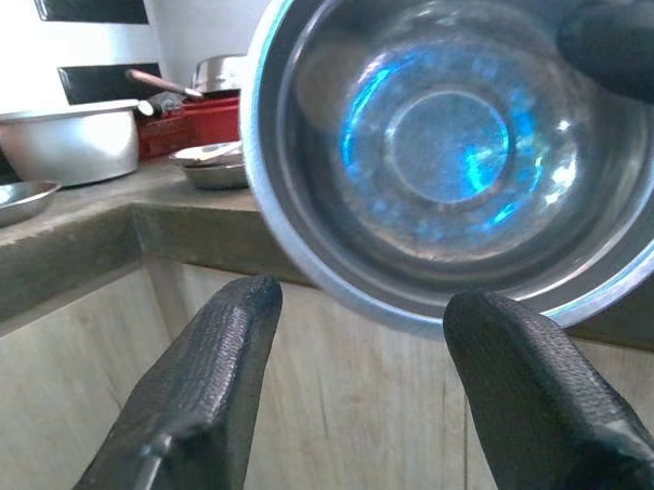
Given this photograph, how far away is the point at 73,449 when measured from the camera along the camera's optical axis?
0.581m

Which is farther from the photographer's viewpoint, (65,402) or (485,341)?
(65,402)

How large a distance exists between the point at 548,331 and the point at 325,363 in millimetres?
524

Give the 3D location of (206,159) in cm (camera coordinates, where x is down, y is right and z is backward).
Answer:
(-11.5, -16.2, -59.7)

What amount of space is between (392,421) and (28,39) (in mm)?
1097

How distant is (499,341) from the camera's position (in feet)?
0.257

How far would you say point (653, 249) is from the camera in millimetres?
117

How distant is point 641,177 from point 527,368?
96 millimetres

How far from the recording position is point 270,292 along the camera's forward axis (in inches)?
3.72

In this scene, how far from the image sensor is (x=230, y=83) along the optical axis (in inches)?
34.65

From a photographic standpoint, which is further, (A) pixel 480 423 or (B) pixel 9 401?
(B) pixel 9 401

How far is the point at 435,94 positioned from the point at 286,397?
58.6cm

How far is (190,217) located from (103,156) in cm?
30.5

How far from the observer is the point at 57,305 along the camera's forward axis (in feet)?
1.782

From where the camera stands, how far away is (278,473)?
768mm

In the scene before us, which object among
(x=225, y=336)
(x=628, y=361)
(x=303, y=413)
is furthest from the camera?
(x=303, y=413)

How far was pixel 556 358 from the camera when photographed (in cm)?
6.7

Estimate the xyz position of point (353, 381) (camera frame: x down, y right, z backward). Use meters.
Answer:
(0.174, 0.034, -0.559)

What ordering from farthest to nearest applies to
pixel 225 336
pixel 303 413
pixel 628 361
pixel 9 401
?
pixel 303 413 → pixel 9 401 → pixel 628 361 → pixel 225 336

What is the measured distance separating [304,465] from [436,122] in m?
0.688

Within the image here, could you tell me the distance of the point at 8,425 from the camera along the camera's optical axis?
1.690 feet

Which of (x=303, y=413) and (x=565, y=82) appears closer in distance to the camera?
(x=565, y=82)

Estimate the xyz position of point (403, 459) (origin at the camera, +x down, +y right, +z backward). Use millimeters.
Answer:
(280, 99, -569)
